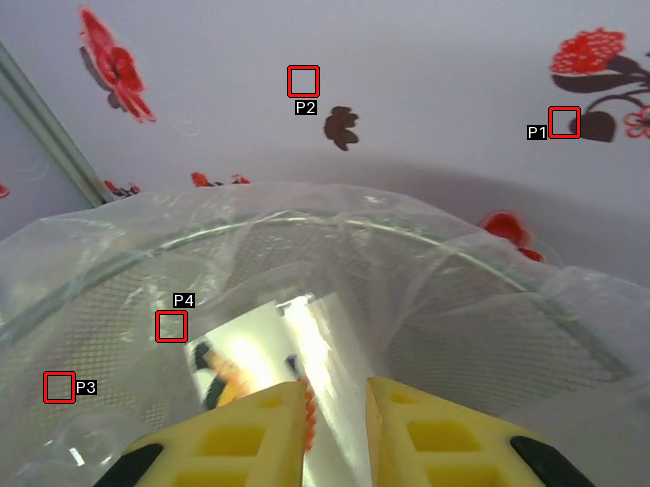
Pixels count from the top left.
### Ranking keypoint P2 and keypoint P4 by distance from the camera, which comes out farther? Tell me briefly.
I'd go with keypoint P2.

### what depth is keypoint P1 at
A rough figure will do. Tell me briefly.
About 24 centimetres.

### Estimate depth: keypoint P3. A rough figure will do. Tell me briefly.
The depth is 17 centimetres.

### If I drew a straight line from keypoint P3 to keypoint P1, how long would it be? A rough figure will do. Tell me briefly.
Roughly 30 centimetres in a straight line.

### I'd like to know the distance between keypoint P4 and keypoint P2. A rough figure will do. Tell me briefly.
About 21 centimetres apart.

